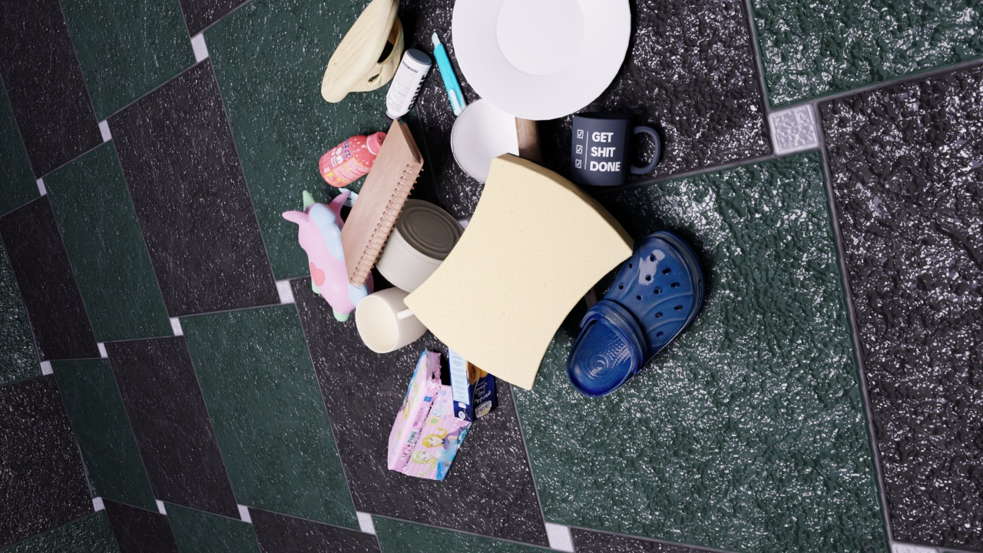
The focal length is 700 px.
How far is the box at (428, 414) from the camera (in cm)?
120.2
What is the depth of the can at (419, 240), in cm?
104.2
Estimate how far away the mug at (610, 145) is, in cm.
84.3
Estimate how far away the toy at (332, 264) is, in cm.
117.9
